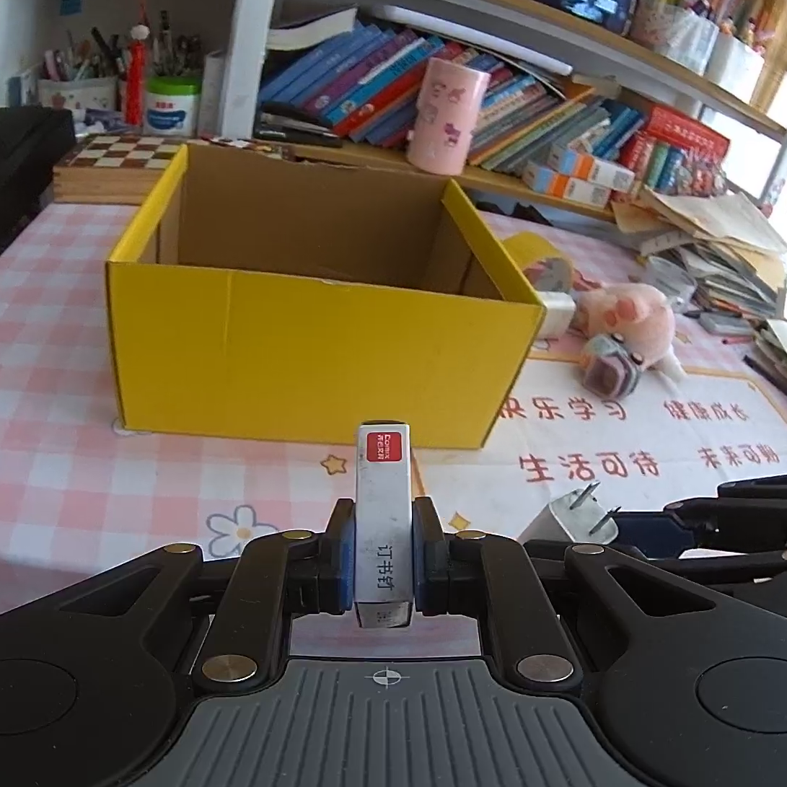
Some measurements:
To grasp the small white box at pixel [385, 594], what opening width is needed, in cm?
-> 1.3 cm
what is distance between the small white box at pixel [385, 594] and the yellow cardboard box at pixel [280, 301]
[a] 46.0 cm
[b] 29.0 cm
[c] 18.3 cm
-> c
